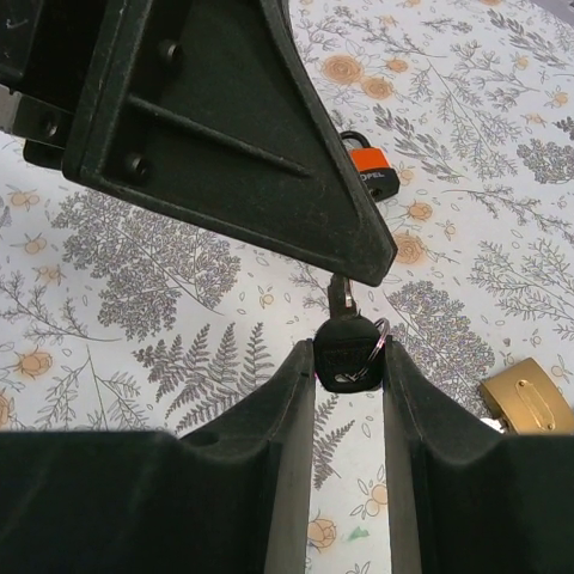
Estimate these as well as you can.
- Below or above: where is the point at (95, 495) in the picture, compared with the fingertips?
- below
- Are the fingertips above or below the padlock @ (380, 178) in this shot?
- below
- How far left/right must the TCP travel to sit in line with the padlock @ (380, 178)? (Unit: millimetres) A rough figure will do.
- 20 mm to the right
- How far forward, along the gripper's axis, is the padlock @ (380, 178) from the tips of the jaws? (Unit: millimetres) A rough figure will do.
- about 227 mm
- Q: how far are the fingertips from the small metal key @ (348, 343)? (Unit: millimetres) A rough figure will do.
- about 8 mm
